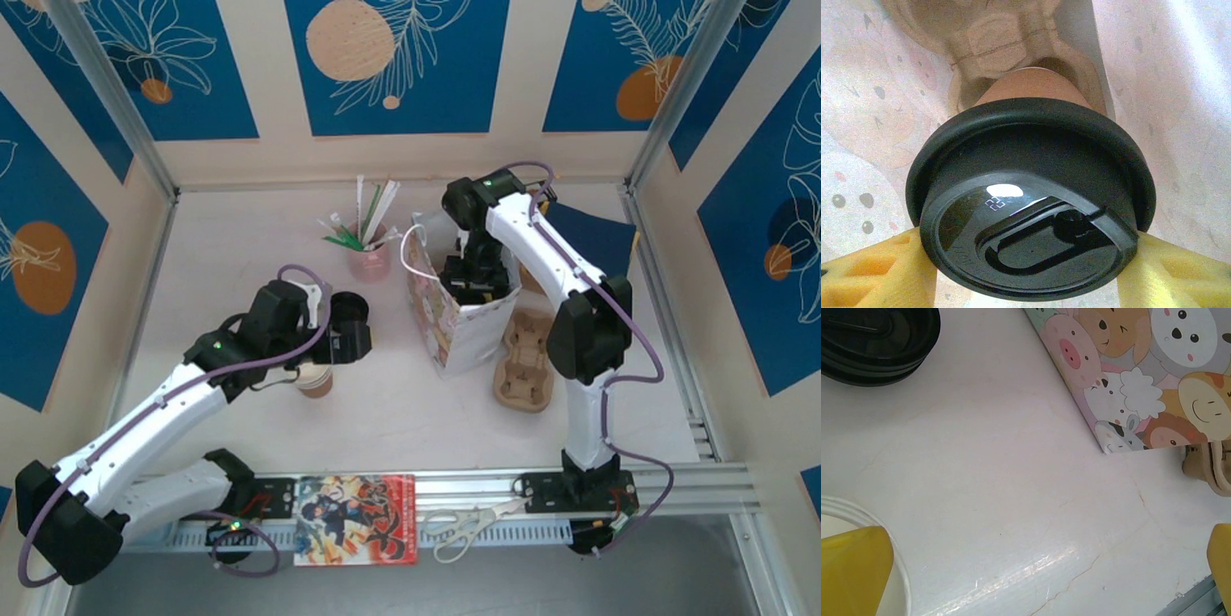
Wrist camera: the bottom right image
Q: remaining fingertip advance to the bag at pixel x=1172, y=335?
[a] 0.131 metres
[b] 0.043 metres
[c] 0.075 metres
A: a
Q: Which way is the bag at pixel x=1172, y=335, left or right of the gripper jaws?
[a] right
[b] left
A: a
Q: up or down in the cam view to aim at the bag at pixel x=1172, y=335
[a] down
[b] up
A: b
